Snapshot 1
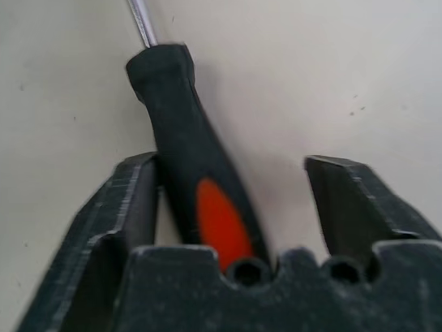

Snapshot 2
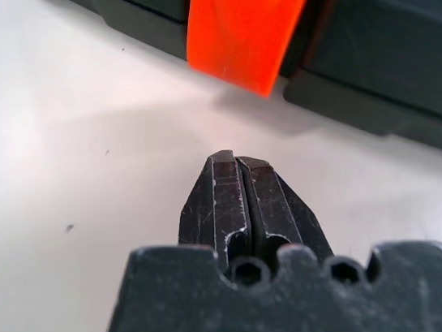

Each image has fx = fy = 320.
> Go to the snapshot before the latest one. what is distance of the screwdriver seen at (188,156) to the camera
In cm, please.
9.4 centimetres
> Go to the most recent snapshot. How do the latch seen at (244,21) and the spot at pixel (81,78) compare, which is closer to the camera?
The latch seen at (244,21)
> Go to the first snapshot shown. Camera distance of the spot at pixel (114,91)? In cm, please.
10.6 centimetres
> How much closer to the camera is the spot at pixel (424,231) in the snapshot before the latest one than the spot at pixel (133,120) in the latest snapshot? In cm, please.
5.1 centimetres
